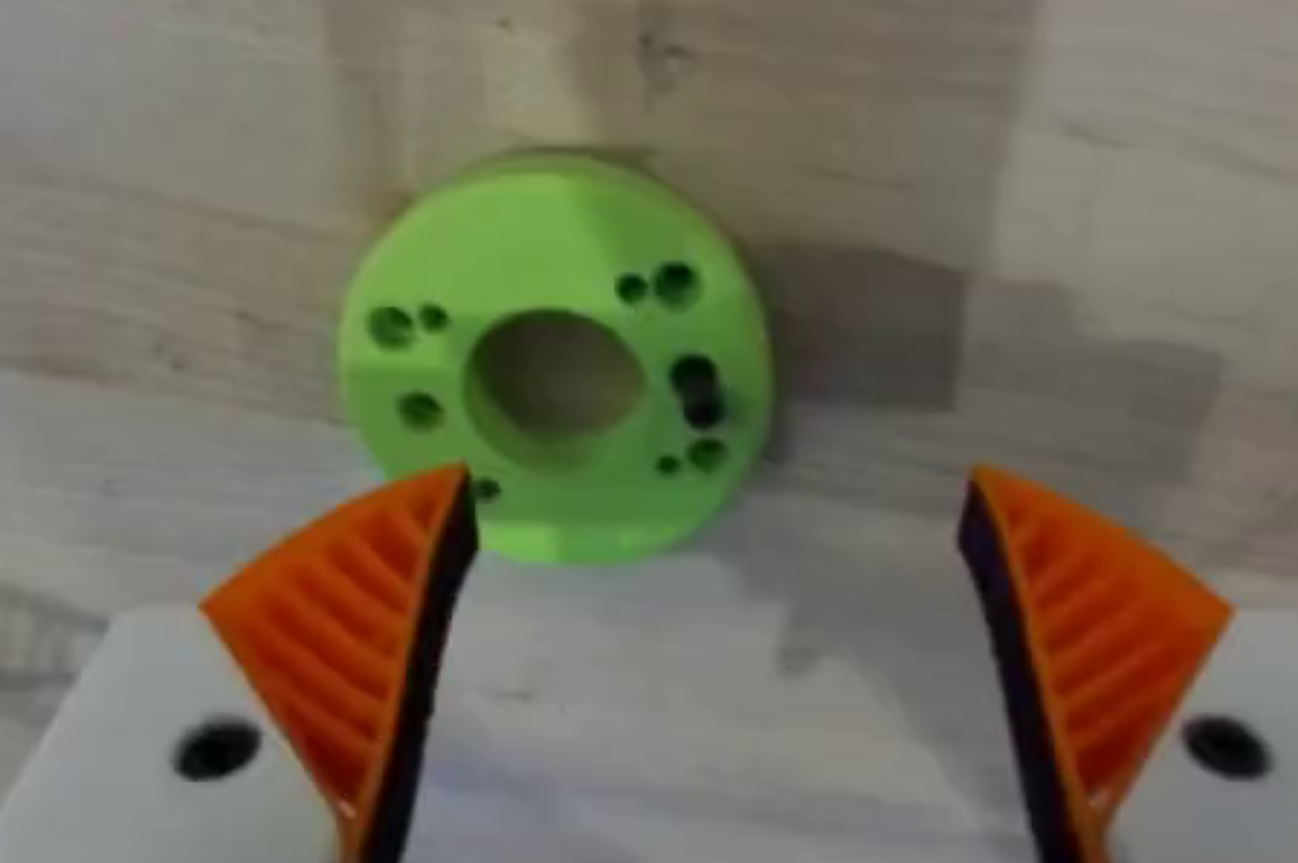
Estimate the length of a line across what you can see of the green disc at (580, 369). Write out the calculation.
True size ≈ 8.5 cm
Endpoints: (392, 228), (734, 486)
Apparent size = sqrt((734 - 392)^2 + (486 - 228)^2) = 428 px
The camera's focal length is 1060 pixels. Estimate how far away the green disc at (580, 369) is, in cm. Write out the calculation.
Depth = focal length * true size / apparent size = 1060 * 8.5 / 428 = 21.1 cm
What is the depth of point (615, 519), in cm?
23.1
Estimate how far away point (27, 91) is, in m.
0.207
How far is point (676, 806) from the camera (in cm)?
30.3
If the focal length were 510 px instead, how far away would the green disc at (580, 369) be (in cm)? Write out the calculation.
Depth = focal length * true size / apparent size = 510 * 8.5 / 428 = 10.1 cm
